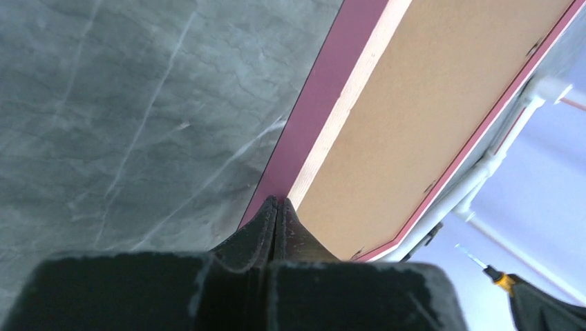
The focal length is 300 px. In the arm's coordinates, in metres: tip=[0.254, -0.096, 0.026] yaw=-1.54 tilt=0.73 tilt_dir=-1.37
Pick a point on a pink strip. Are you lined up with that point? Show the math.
Pink strip: at (358, 15)
Going straight down, the gripper lands at: (261, 184)
Error right in the image ≈ 0.048 m
Error up in the image ≈ 0.077 m
Image right, in the arm's axes = (cos(yaw), sin(yaw)) = (cos(-1.54), sin(-1.54)) = (0.031, -1.000)
Image up, in the arm's axes = (-sin(yaw), cos(yaw)) = (1.000, 0.031)
Move = error right × image right + error up × image up = 0.048 × (0.031, -1.000) + 0.077 × (1.000, 0.031) = (0.078, -0.046) m
Target = tip + move = (0.254, -0.096) + (0.078, -0.046) = (0.332, -0.142) m
Length of the move = √(0.078² + (-0.046)²) = 0.091 m
Lined up (within 0.02 m)? 0.091 ≥ 0.02, so no
